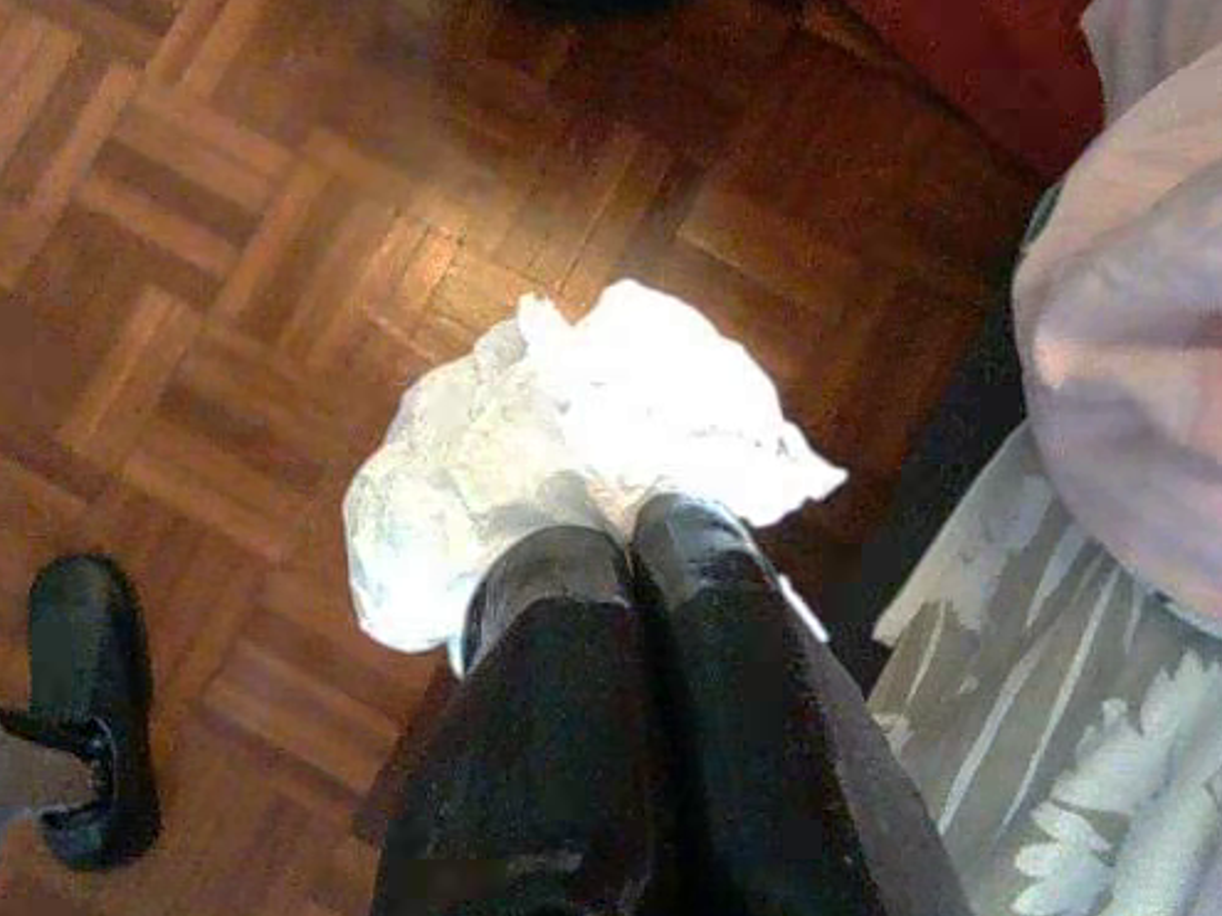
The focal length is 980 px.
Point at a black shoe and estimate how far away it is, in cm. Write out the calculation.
Location: (87, 633)
Edge pixels: (81, 555), (102, 868)
Size in the image = sqrt((102 - 81)**2 + (868 - 555)**2) = 314 px
Real size ~ 20.4 cm
Distance from the camera = focal length * real size / size in the image = 980 * 20.4 / 314 = 63.7 cm
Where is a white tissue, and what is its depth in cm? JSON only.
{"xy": [561, 423], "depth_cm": 10.7}
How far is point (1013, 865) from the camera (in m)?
0.263
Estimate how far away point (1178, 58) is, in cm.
31.8
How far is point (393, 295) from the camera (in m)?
0.666
